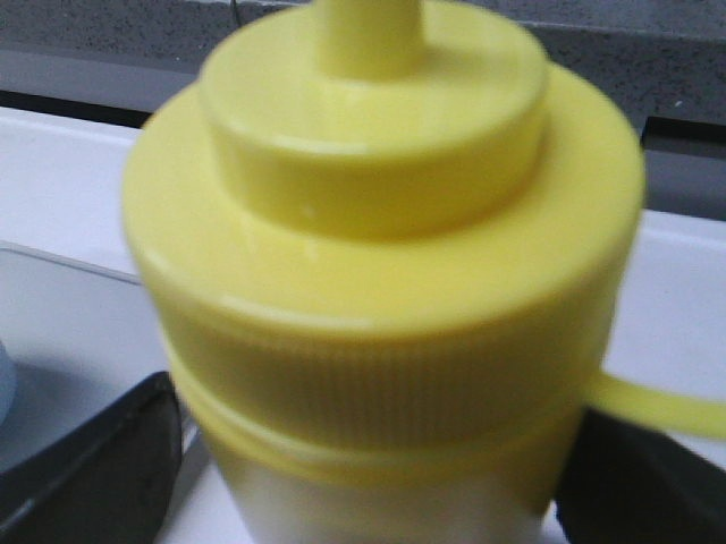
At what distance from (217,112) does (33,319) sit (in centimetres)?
20.5

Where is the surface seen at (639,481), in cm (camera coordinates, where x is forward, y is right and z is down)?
(7.9, 3.9, 3.1)

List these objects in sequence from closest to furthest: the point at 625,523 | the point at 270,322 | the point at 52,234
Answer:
the point at 270,322 < the point at 625,523 < the point at 52,234

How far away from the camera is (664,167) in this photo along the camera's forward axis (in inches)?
11.85

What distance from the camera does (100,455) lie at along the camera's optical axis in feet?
0.267

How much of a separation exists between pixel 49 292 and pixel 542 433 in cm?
22.1

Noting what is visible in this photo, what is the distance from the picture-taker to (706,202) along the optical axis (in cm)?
30.4

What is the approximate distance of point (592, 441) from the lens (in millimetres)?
92

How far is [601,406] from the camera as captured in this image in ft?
0.313

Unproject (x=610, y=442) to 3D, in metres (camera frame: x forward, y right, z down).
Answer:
(0.087, 0.039, 0.028)

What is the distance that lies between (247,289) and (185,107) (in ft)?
0.110

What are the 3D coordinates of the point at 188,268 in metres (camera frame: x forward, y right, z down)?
(0.053, -0.016, 0.001)

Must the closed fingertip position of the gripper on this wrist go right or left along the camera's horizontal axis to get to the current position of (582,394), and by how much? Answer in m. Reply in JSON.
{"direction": "right", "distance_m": 0.030}

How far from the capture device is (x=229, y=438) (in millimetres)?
64

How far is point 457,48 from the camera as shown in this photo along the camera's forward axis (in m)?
0.060

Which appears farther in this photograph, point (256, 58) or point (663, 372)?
point (663, 372)

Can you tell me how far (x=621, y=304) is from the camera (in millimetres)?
260

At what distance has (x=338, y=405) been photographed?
0.054m

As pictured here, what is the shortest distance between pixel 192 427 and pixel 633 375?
177 mm

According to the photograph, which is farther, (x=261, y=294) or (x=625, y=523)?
(x=625, y=523)

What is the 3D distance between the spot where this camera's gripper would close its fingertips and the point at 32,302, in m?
0.176

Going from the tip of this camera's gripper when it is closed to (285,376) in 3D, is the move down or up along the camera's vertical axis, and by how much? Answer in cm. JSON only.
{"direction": "up", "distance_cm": 2.1}

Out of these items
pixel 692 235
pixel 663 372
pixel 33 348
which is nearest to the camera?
pixel 33 348

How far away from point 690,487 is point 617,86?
0.772 ft

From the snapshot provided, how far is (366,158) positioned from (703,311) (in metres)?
0.259

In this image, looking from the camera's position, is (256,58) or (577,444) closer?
(256,58)

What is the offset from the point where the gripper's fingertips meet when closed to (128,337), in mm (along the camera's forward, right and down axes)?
(97, -91, -2)
